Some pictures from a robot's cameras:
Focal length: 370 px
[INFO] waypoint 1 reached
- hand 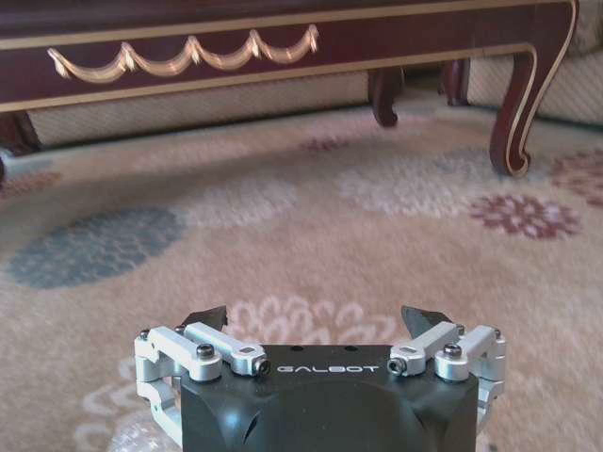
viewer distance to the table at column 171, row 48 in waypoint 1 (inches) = 24.6
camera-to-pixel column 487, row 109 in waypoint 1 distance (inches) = 65.4
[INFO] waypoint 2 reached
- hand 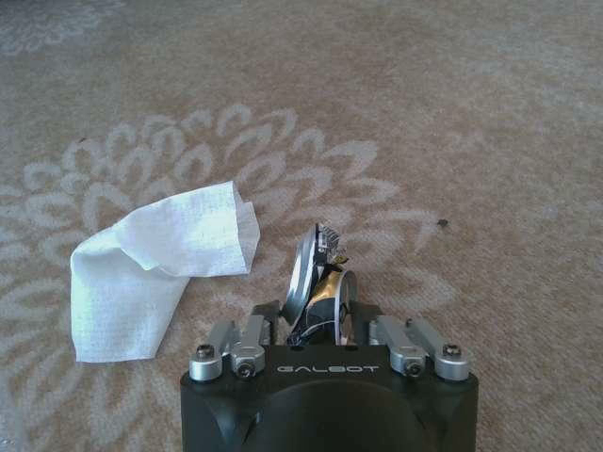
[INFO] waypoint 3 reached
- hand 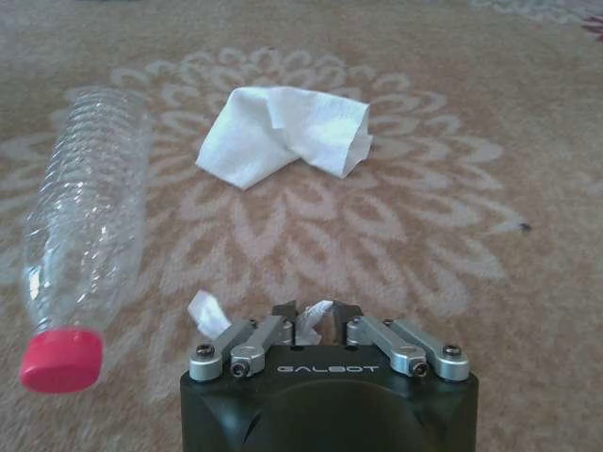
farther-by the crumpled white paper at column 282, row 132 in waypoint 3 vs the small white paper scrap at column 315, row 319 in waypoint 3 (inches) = 3.7
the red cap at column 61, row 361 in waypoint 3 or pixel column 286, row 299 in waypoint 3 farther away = pixel column 286, row 299 in waypoint 3
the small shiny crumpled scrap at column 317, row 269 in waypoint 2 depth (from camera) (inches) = 7.6
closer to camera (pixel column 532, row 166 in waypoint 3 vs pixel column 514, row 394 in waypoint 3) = pixel column 514, row 394 in waypoint 3
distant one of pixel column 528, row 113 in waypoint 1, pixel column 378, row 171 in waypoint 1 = pixel column 378, row 171 in waypoint 1
